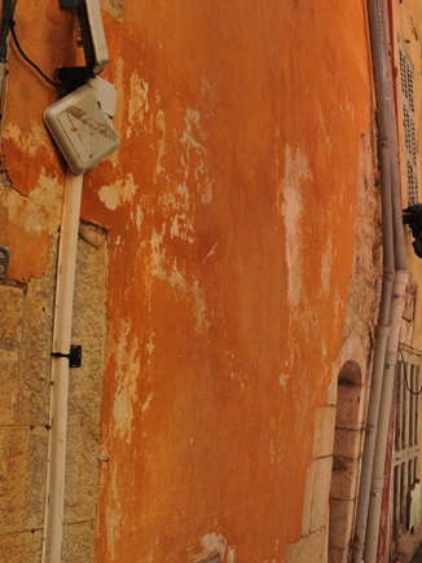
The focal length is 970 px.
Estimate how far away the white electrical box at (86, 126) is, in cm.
271.9
